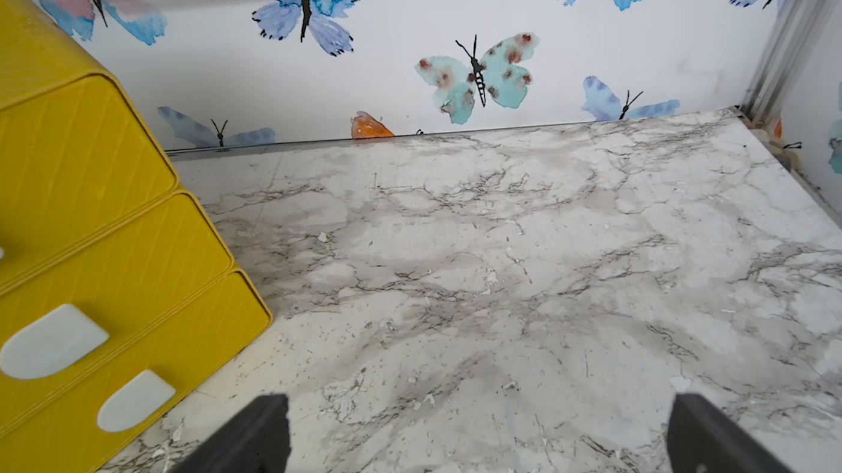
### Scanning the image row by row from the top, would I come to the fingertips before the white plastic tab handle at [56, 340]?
No.

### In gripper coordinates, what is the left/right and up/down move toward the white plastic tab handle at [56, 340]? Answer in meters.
Left 0.220 metres and down 0.072 metres.

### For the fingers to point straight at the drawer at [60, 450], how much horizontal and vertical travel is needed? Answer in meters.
Left 0.253 metres and down 0.156 metres.

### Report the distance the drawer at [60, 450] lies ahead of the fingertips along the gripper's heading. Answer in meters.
About 0.091 metres.

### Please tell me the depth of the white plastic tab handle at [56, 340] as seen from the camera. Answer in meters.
About 0.213 metres.

